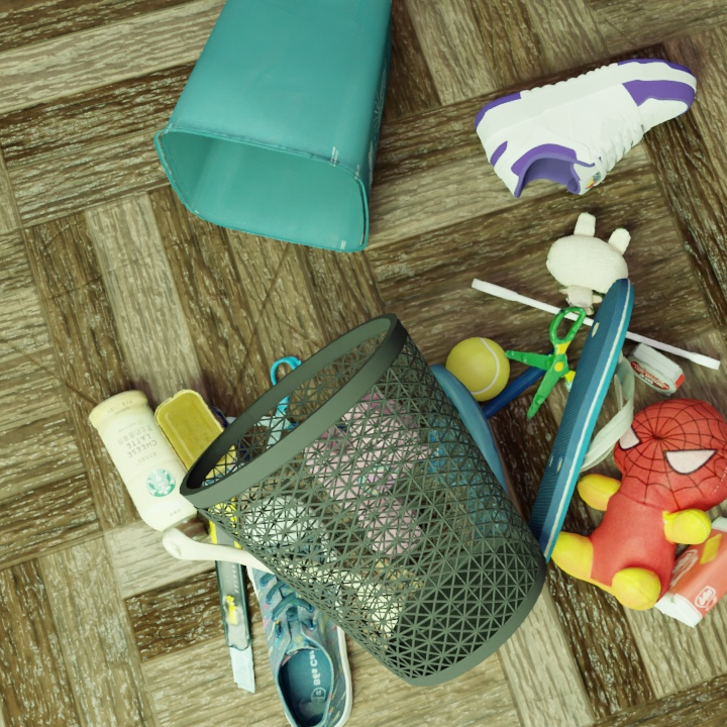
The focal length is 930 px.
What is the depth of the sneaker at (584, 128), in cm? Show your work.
Edge pixels: (484, 150), (696, 85)
Real span parallel to the image plane ≈ 23.7 cm
Span in the image = sqrt((696 - 484)^2 + (150 - 85)^2) = 222 px
Depth = focal length * real span / span in the image = 930 * 23.7 / 222 = 99.3 cm
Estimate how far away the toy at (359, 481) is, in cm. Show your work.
Edge pixels: (330, 427), (421, 539)
Real span parallel to the image plane ≈ 14.1 cm
Span in the image = sqrt((421 - 330)^2 + (539 - 427)^2) = 144 px
Depth = focal length * real span / span in the image = 930 * 14.1 / 144 = 91.1 cm
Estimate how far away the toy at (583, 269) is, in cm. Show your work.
Edge pixels: (629, 232), (566, 300)
Real span parallel to the image plane ≈ 9.7 cm
Span in the image = sqrt((629 - 566)^2 + (300 - 232)^2) = 93 px
Depth = focal length * real span / span in the image = 930 * 9.7 / 93 = 97.0 cm
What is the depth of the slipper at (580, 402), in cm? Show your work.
Edge pixels: (625, 279), (537, 542)
Real span parallel to the image plane ≈ 26.2 cm
Span in the image = sqrt((625 - 537)^2 + (542 - 279)^2) = 277 px
Depth = focal length * real span / span in the image = 930 * 26.2 / 277 = 88.0 cm
